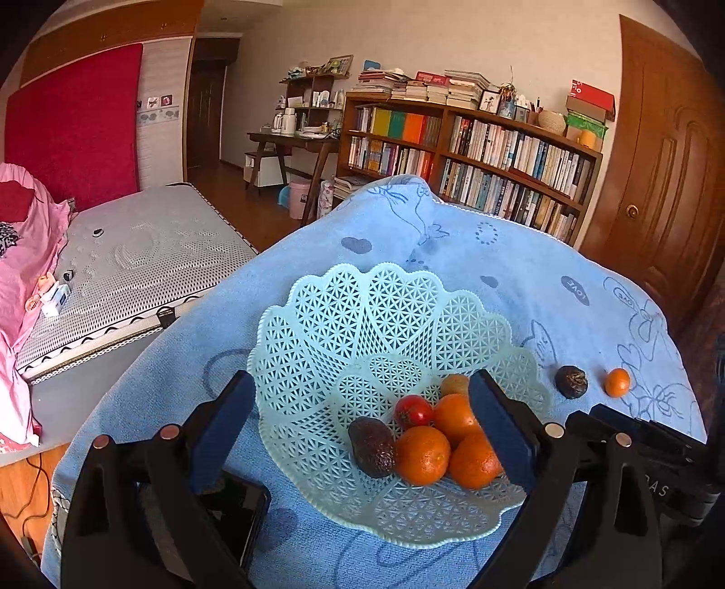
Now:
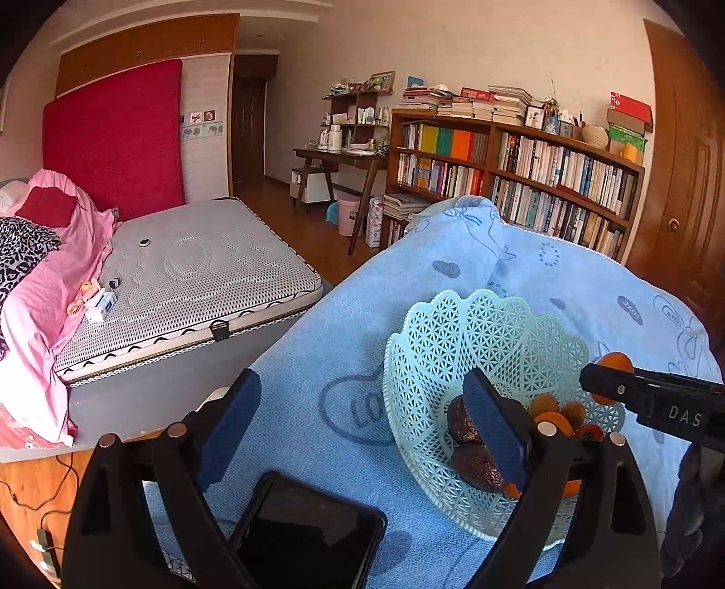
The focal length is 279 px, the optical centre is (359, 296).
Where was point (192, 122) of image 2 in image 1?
[149, 107]
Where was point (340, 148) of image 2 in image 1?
[293, 132]
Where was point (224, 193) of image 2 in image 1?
[178, 179]
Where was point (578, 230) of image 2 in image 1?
[530, 213]
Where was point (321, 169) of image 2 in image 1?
[274, 153]
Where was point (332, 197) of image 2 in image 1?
[285, 180]
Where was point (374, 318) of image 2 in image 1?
[270, 294]
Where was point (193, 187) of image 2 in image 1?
[148, 174]
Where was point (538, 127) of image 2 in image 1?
[492, 111]
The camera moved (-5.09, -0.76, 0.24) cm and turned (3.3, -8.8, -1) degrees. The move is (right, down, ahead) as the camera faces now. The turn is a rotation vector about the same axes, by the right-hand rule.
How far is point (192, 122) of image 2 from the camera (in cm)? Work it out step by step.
In image 1: (149, 107)
Lens distortion: too large to triangulate
Depth by eye ≈ 233.6 cm
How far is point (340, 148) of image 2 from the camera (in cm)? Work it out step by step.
In image 1: (293, 132)
Lens distortion: too large to triangulate
Depth by eye ≈ 222.8 cm
